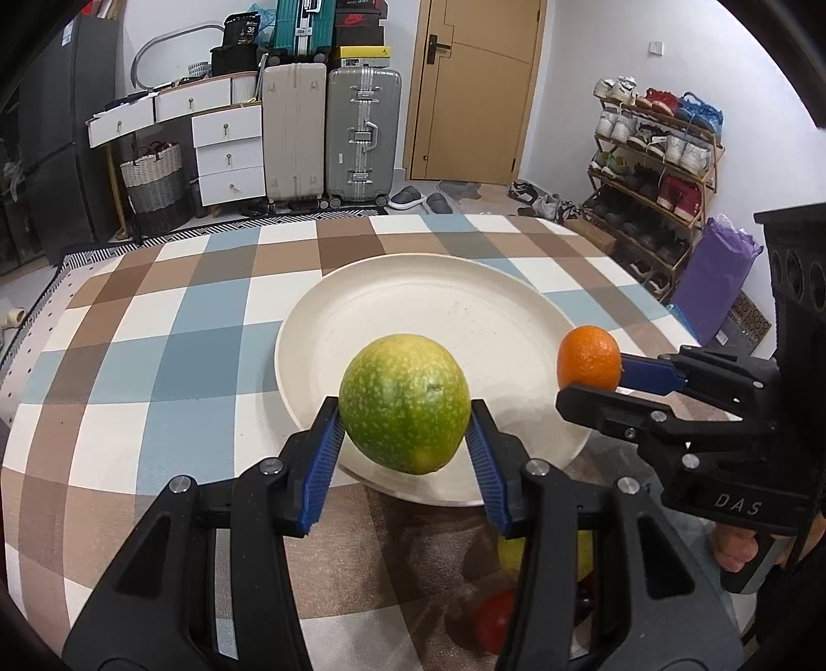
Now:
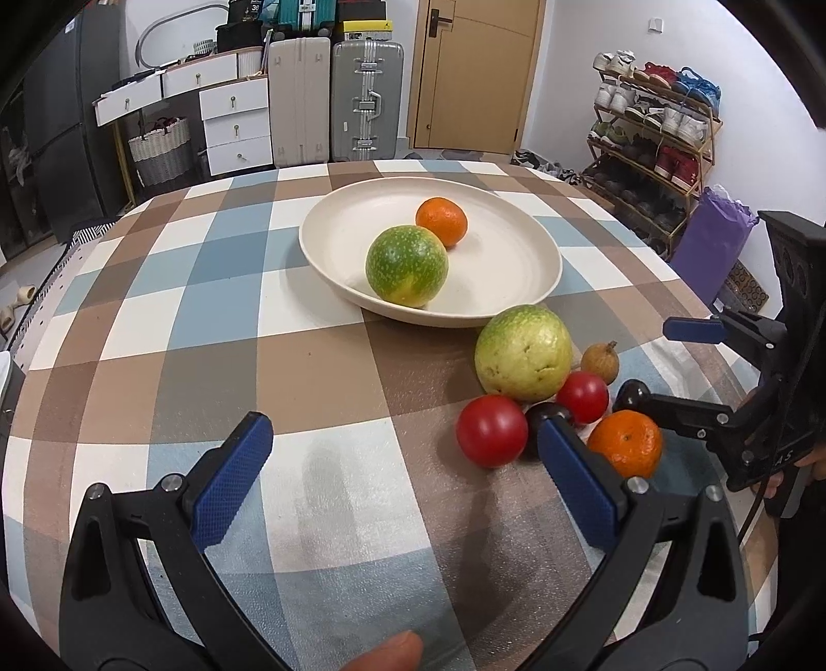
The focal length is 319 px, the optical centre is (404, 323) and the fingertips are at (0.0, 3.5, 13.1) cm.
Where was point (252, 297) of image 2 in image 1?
[225, 435]
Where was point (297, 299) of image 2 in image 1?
[276, 440]
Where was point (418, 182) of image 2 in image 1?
[420, 261]
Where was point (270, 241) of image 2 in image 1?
[244, 343]
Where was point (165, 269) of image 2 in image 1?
[128, 368]
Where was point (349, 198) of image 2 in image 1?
[339, 288]
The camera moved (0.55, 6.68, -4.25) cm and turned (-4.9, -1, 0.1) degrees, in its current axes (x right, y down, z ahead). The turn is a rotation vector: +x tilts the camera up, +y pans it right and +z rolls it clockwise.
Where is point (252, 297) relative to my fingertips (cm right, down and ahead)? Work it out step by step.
Same point in image 1: (225, 435)
Lens distortion: too large to triangulate
Depth by eye ≈ 19.8 cm
Right of the camera ≈ -10.3 cm
Down from the camera ≈ -1.7 cm
Offset = (right, down, depth) − fingertips = (-10.3, -1.7, 19.8) − (0.0, 3.5, 13.1) = (-10.3, -5.2, 6.7) cm
Would closing now pinch that exact spot? no
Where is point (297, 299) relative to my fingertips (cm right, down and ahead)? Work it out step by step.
Same point in image 1: (276, 440)
Lens distortion: too large to triangulate
Depth by eye ≈ 20.1 cm
Right of the camera ≈ -7.0 cm
Down from the camera ≈ -1.6 cm
Offset = (right, down, depth) − fingertips = (-7.0, -1.6, 20.1) − (0.0, 3.5, 13.1) = (-7.0, -5.1, 7.0) cm
Would closing now pinch that exact spot? no
